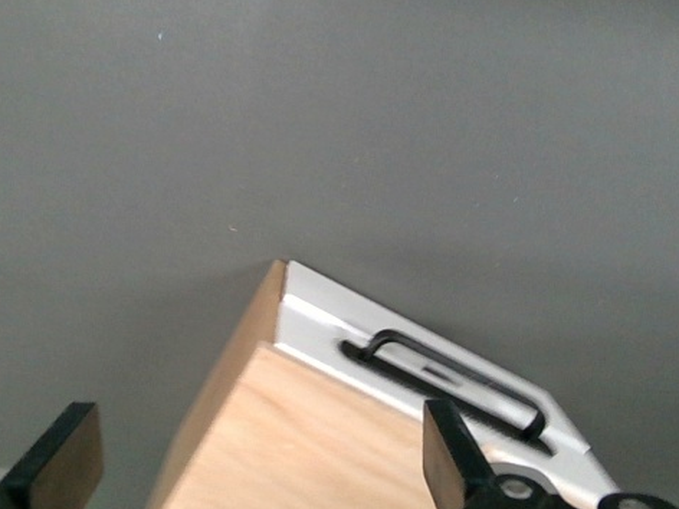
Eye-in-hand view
**What's the z-distance of the handle near (445, 380) from the camera in metres?**
0.486 m

**Point (200, 104) to the handle near (445, 380), how far in metres?**
0.347 m

**Could you tell me how far apart point (466, 20) and point (321, 298) really are in metres?**
0.301 m

**What's the camera depth reading for point (200, 104) in metres?**
0.542 m

**Estimate depth: point (62, 75). Report lengths in metres.**
0.525 m

**What is the depth value of point (6, 252) in metres?**
0.572 m

